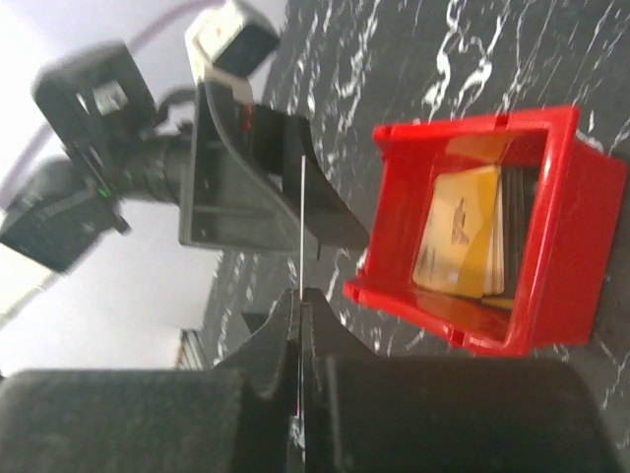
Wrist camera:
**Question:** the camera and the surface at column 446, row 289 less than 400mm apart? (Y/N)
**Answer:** Y.

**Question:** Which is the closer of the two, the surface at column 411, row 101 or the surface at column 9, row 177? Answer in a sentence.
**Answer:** Comparing the surface at column 411, row 101 and the surface at column 9, row 177, the smaller distance from the camera belongs to the surface at column 411, row 101.

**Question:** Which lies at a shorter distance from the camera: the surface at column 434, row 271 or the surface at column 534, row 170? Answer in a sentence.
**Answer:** Of the surface at column 434, row 271 and the surface at column 534, row 170, the shallower in depth is the surface at column 534, row 170.

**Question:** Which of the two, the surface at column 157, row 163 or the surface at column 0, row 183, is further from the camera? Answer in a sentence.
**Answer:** Depth comparison of the surface at column 157, row 163 and the surface at column 0, row 183: the farther is the surface at column 0, row 183.

